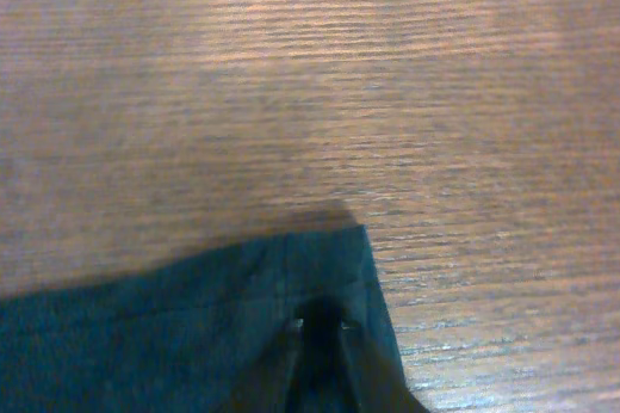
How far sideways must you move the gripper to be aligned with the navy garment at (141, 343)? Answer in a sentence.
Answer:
The lateral offset of the navy garment at (141, 343) from the gripper fingertips is 4.6 cm left.
